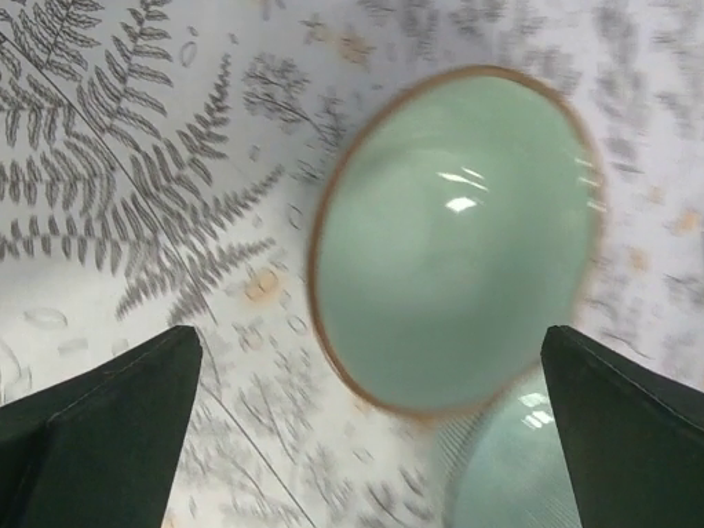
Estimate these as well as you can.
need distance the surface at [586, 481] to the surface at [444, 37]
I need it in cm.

About 18.1 centimeters.

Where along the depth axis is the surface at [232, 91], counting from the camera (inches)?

About 8.1 inches.

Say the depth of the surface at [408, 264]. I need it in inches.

About 9.8 inches.

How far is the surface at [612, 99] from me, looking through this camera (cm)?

About 28.8 centimeters.

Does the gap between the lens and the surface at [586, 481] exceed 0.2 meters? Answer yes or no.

No.

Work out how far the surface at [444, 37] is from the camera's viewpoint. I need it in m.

About 0.237 meters.

